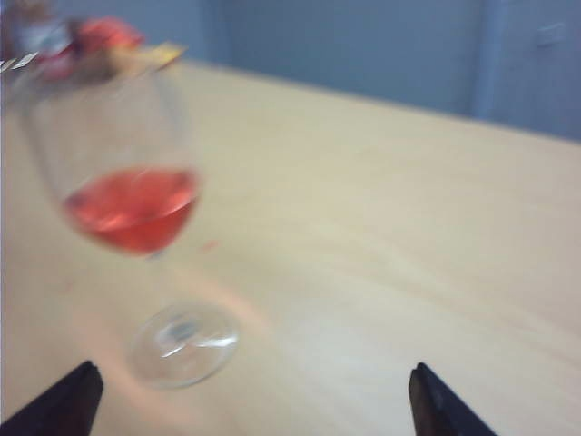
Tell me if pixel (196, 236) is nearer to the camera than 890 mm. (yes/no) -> yes
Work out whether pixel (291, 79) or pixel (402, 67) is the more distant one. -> pixel (291, 79)
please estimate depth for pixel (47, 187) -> 522 mm
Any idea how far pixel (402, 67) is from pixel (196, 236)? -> 1720 mm
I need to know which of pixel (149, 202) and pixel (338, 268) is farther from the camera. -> pixel (338, 268)
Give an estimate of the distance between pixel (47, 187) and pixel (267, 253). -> 322 mm
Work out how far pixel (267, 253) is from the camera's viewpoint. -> 391 mm
